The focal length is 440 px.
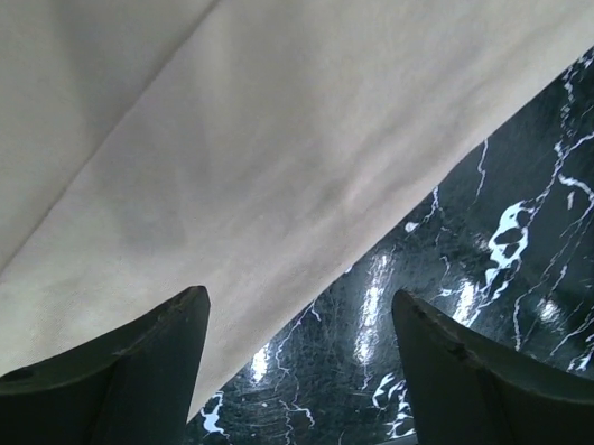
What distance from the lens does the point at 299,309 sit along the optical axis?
0.685ft

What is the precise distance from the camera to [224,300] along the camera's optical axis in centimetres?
19.2

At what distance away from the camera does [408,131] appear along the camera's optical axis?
0.557 feet

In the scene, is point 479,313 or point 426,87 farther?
point 479,313

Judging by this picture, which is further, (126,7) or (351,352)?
(351,352)

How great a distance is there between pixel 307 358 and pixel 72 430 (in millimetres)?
180

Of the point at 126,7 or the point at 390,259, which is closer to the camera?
the point at 126,7

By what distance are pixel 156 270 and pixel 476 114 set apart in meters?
0.142

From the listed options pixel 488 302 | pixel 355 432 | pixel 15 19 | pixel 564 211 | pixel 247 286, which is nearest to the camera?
pixel 15 19

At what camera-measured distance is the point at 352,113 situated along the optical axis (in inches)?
6.26

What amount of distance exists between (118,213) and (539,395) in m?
0.140

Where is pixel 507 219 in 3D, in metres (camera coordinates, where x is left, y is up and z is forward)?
(-0.104, 0.002, 0.213)

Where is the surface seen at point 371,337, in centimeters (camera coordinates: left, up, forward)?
(-4.1, -6.3, 23.7)

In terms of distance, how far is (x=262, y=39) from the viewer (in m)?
0.137

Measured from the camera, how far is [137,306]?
0.181 meters

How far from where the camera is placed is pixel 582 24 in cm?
16.4

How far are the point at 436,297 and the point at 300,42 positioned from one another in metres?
0.153

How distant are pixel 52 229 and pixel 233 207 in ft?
0.207

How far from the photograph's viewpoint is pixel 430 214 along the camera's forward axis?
198 mm

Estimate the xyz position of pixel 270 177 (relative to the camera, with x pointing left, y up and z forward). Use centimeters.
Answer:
(1.0, 1.7, 16.4)

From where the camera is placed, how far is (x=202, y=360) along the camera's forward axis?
210 mm

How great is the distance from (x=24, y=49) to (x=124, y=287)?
0.090m

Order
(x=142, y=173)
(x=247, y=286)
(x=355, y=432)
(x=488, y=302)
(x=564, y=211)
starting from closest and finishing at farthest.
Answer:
(x=142, y=173), (x=247, y=286), (x=564, y=211), (x=488, y=302), (x=355, y=432)
